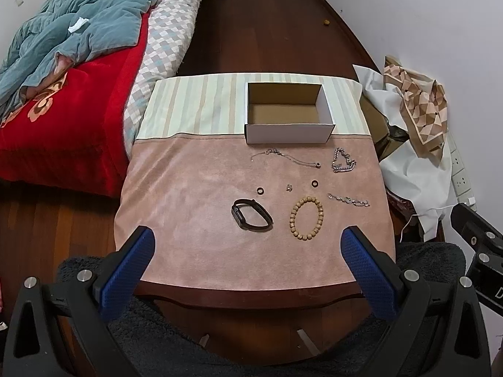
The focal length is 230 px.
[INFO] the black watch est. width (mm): 69
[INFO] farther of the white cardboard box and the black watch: white cardboard box
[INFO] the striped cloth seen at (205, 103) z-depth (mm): 545
